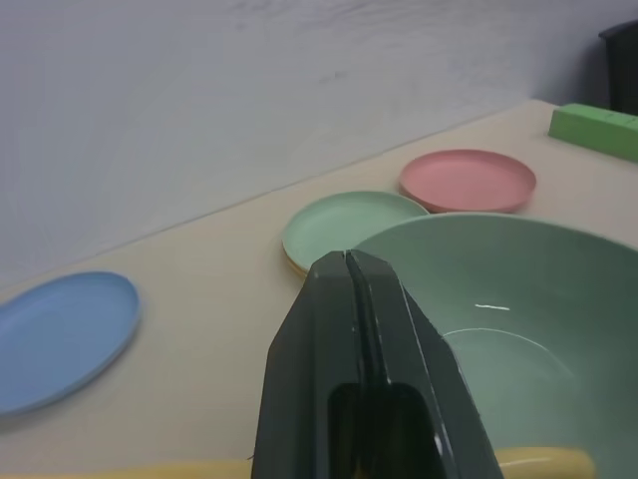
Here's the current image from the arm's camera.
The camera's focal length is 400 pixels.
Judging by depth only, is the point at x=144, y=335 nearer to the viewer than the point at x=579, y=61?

Yes

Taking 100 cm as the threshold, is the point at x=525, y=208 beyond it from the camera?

No

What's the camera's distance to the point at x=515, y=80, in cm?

81.6 cm

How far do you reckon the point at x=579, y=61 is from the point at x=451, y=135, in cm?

36.4 cm

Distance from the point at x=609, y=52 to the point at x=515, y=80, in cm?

27.1 cm

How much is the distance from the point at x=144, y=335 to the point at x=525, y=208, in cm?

52.9 cm

